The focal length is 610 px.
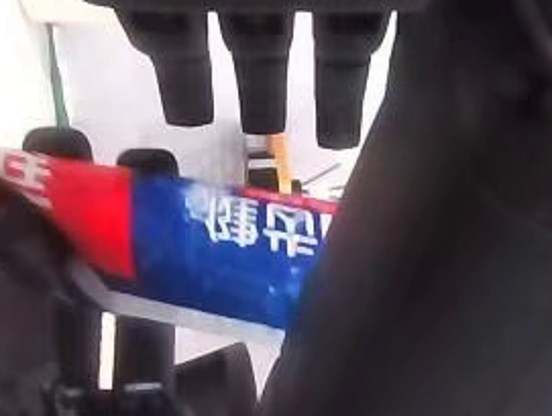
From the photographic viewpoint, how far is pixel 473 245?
6.0 cm

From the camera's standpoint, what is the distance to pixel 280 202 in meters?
0.14

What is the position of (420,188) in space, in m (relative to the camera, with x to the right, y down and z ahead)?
(0.015, -0.002, 0.062)

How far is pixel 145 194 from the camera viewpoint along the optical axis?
0.14 meters

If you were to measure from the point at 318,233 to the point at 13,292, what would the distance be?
0.06 meters

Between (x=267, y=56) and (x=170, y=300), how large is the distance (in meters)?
0.06

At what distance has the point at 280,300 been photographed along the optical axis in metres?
0.13

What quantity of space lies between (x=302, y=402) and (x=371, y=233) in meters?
0.03

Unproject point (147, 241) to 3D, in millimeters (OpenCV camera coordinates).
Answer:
(-26, 7, 131)

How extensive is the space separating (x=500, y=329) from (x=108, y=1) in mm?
58

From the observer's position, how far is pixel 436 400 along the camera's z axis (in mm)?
70

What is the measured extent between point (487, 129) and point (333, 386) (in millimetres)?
39

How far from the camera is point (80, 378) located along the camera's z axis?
0.13 m

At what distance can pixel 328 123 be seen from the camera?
15.4 cm

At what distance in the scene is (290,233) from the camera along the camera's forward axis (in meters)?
0.14

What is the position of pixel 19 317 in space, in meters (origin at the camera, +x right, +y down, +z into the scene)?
(-0.042, 0.018, 0.108)

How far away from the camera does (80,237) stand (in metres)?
0.13

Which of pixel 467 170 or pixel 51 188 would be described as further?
pixel 51 188

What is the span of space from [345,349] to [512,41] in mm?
41

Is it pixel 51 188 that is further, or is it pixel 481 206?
pixel 51 188
